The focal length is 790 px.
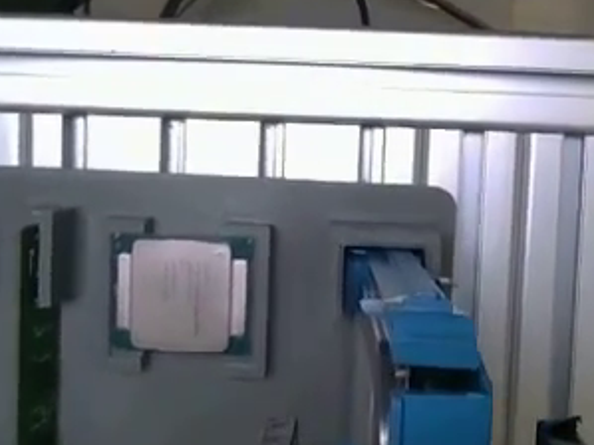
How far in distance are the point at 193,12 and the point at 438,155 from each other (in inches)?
32.91

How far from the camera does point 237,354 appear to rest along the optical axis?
301mm

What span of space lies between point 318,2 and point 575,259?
2.706 feet

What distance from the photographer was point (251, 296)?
29.7 centimetres

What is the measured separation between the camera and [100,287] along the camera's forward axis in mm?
307

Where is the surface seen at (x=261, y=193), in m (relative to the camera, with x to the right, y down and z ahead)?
(-0.013, -0.011, 0.306)

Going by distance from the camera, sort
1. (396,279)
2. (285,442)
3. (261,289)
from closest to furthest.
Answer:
1. (285,442)
2. (396,279)
3. (261,289)

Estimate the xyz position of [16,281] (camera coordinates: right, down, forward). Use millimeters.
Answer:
(-99, 21, 286)

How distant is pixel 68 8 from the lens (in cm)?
107.6

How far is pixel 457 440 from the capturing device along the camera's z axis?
154 mm

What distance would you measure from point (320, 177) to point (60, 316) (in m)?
0.11

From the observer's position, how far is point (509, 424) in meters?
0.31

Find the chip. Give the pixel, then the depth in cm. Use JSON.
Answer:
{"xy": [181, 296], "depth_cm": 29.5}

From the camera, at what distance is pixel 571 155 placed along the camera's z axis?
1.001ft

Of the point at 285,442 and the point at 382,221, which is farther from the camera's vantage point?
the point at 382,221

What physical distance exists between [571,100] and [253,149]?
0.416ft

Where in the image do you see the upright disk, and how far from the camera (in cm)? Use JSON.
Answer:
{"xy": [422, 392], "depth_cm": 15.6}

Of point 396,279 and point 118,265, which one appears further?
point 118,265

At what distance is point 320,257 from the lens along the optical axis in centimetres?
30.3
